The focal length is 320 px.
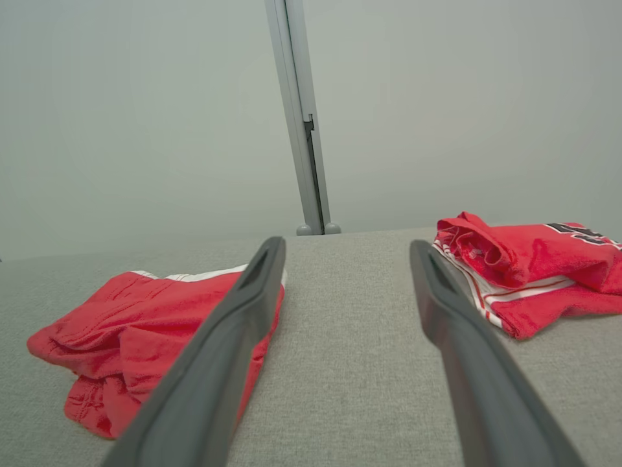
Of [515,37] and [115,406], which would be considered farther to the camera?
[515,37]

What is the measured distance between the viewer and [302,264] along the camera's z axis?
0.41 meters

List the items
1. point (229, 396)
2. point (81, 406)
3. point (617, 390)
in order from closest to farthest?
point (229, 396) → point (617, 390) → point (81, 406)

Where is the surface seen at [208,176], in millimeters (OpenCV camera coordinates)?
(-238, -135, 782)

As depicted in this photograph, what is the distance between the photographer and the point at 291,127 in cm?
69.2

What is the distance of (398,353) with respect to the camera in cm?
25.8

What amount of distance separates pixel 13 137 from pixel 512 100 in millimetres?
1150

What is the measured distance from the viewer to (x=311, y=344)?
282mm

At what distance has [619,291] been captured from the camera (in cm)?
26.1

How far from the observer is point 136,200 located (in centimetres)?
85.1

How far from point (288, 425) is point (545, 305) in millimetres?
232

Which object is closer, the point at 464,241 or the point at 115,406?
the point at 115,406

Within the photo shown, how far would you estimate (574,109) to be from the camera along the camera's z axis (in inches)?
22.04

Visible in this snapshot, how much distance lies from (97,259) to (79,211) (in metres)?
0.46

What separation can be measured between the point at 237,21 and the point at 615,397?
0.76 metres

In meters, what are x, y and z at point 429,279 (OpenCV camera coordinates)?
(0.033, 0.013, 0.086)

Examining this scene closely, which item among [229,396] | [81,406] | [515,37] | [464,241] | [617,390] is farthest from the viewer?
[515,37]

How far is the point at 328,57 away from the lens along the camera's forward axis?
2.014 feet

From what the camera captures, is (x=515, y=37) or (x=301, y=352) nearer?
(x=301, y=352)

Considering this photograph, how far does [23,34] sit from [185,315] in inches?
32.65

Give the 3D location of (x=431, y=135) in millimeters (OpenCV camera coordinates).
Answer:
(253, -208, 641)

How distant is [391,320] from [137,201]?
2.538 ft

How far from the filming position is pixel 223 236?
33.65 inches
